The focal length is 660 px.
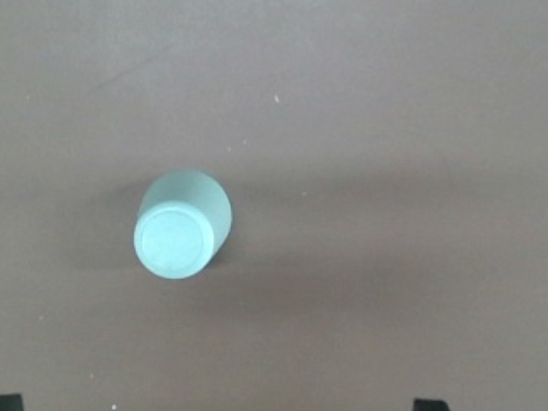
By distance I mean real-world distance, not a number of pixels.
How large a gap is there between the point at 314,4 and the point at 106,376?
0.36 meters

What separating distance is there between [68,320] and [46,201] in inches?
4.06

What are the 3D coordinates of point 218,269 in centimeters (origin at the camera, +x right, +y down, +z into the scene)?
(-4.7, 5.3, 55.2)

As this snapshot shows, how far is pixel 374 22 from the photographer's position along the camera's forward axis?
51.4 cm

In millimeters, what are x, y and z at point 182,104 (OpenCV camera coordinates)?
(-73, -81, 523)

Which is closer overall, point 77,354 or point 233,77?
point 233,77

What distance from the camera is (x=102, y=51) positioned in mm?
513

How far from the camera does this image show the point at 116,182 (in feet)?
1.75

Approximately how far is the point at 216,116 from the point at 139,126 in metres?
0.06

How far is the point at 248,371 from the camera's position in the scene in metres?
0.57

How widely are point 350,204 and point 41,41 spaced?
280 mm

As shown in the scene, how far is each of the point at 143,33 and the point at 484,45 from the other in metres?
0.27

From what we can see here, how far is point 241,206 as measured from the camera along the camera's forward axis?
541 mm

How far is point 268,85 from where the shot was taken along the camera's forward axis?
1.713 feet

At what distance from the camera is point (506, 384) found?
1.905 ft

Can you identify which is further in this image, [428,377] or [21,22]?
[428,377]

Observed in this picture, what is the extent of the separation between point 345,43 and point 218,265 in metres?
0.21

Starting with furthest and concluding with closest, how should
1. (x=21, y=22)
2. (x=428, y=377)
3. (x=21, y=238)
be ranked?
1. (x=428, y=377)
2. (x=21, y=238)
3. (x=21, y=22)

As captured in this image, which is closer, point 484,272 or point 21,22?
point 21,22

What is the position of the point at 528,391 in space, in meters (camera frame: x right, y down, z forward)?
(0.223, 0.163, 0.582)

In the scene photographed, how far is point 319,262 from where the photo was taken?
21.77 inches

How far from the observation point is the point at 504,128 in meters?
0.53

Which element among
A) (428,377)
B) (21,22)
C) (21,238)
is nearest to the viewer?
(21,22)
